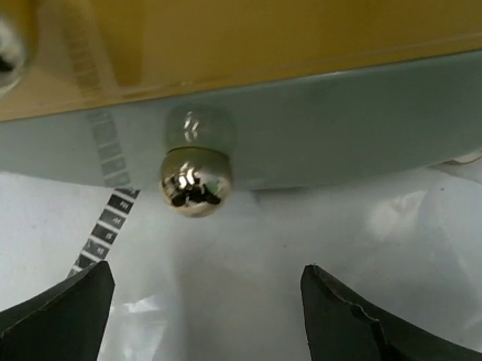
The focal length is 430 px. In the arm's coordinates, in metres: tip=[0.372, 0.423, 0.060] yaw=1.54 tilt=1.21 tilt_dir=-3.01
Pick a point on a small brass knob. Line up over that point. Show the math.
Small brass knob: at (195, 174)
Spot straight below the gripper: (238, 289)
Offset right in the image: about 0.015 m (as if seen from straight overhead; perspective puts the point's pixel left of the landing spot)
Offset up in the image: about 0.018 m
Image right, in the arm's axes = (cos(yaw), sin(yaw)) = (cos(1.54), sin(1.54)) = (0.031, 1.000)
Image up, in the arm's axes = (-sin(yaw), cos(yaw)) = (-1.000, 0.031)
Move = offset right * image right + offset up * image up = 0.015 * (0.031, 1.000) + 0.018 * (-1.000, 0.031) = (-0.018, 0.016) m
Goal = tip + move = (0.372, 0.423) + (-0.018, 0.016) = (0.354, 0.439) m
Distance to move = sqrt((-0.018)^2 + 0.016^2) = 0.024 m
Lined up already (within 0.02 m)? 0.024 >= 0.02, so no
